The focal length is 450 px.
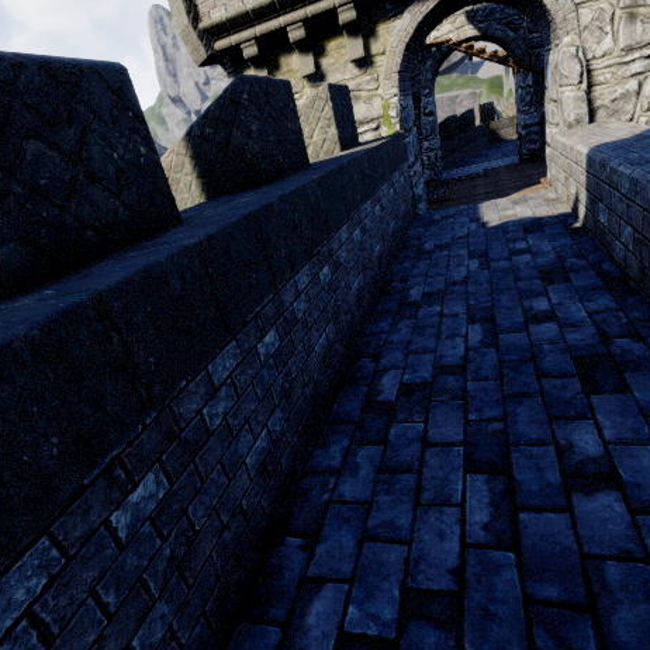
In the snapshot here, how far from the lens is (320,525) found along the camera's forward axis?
102 inches

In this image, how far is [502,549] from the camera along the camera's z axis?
2.16 meters

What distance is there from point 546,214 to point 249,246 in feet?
21.1

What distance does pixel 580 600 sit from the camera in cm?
186

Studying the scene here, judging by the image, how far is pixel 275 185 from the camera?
428cm

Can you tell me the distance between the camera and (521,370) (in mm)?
3535

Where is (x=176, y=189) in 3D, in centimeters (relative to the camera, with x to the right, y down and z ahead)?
(-161, -146, 495)

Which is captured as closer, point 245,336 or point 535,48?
point 245,336

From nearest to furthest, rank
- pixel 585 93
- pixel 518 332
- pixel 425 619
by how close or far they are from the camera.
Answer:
pixel 425 619
pixel 518 332
pixel 585 93

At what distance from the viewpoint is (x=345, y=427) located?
3.40 metres

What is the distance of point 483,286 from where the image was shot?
17.5 feet

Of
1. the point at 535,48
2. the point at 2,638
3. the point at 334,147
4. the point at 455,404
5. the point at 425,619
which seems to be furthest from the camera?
the point at 535,48

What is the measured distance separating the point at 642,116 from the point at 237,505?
959 centimetres

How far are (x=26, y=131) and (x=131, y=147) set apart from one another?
2.33 ft

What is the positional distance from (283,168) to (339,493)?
11.7 feet

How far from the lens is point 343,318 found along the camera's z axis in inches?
172

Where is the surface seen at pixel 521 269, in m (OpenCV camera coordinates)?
(2.38, -0.66, 5.52)

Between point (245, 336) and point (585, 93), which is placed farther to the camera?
point (585, 93)

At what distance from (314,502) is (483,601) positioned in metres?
1.13

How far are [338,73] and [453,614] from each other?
9.58 meters

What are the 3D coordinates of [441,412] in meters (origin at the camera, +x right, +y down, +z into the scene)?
(0.85, 0.65, 3.29)

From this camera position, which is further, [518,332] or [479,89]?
[479,89]

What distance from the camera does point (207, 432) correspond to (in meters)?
2.15
